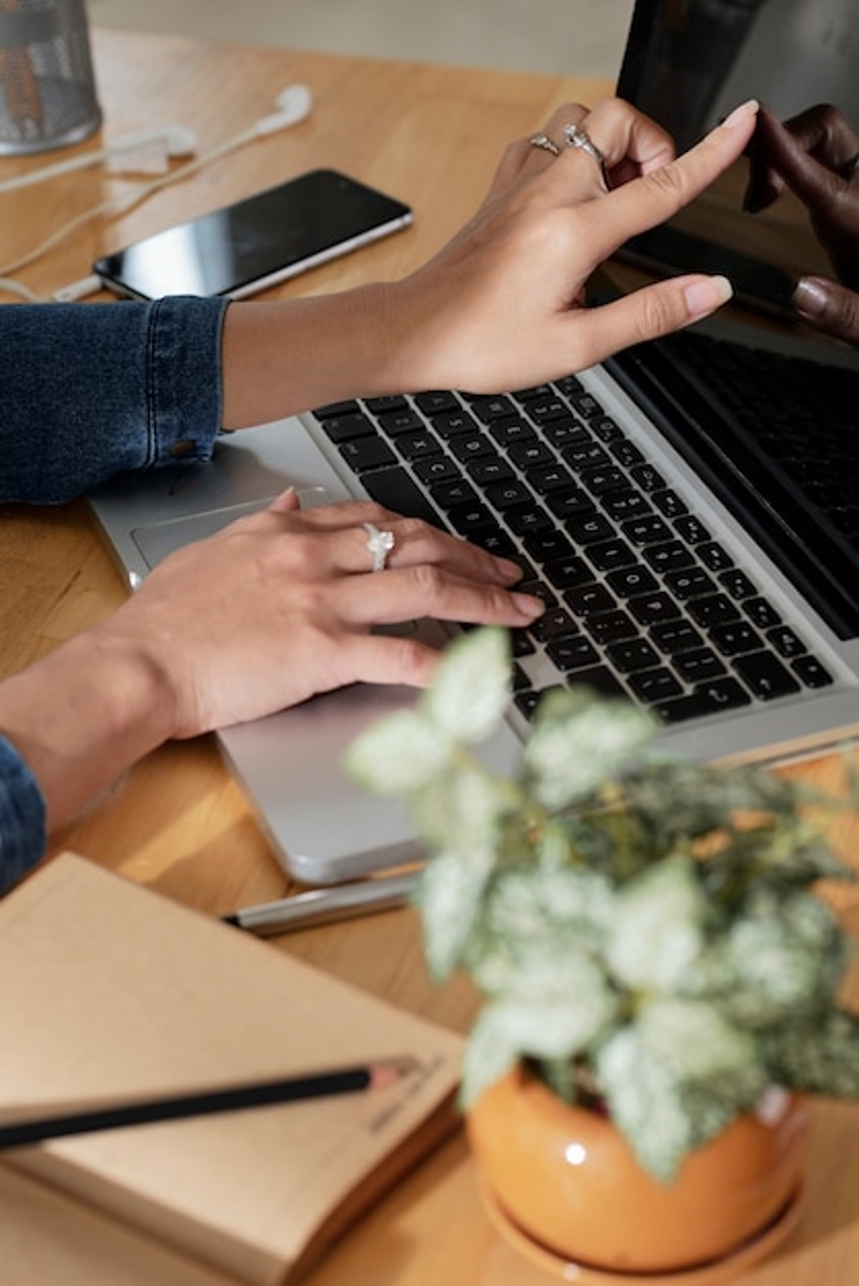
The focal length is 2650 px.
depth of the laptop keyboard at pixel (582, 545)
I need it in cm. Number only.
101.7
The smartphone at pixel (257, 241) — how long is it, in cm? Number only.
14.2
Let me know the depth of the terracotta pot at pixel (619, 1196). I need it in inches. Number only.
28.7
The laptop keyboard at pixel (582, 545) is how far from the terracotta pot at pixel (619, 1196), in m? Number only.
0.345
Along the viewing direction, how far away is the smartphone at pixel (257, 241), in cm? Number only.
122.6
